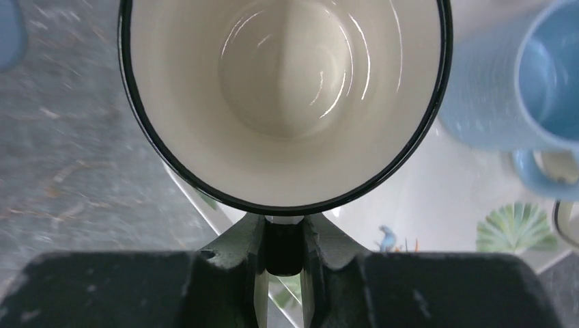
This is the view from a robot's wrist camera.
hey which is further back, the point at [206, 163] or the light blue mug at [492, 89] the light blue mug at [492, 89]
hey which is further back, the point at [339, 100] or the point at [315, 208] the point at [339, 100]
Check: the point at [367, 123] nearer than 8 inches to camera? yes
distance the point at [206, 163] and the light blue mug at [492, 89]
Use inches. 7.2 inches
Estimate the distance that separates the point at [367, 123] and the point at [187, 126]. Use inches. 2.4 inches
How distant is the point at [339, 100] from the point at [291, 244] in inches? 2.3 inches
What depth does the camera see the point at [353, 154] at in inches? 4.0 inches
